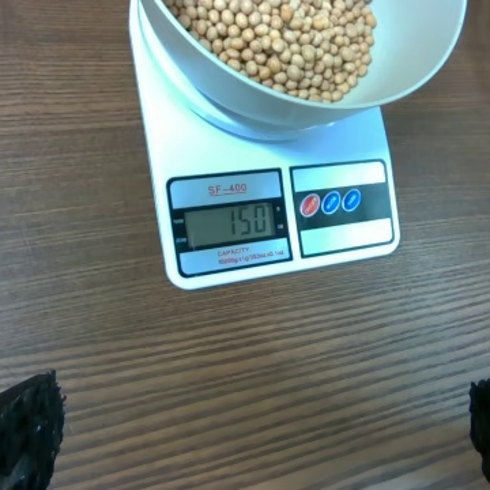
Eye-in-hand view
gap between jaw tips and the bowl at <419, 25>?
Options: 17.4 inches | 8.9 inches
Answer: 8.9 inches
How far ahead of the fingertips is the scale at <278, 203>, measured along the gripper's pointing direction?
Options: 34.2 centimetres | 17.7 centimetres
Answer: 17.7 centimetres
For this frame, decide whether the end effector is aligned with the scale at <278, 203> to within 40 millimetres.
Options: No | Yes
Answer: Yes
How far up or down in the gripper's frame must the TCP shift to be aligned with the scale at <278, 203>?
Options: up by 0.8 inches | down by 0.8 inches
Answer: down by 0.8 inches
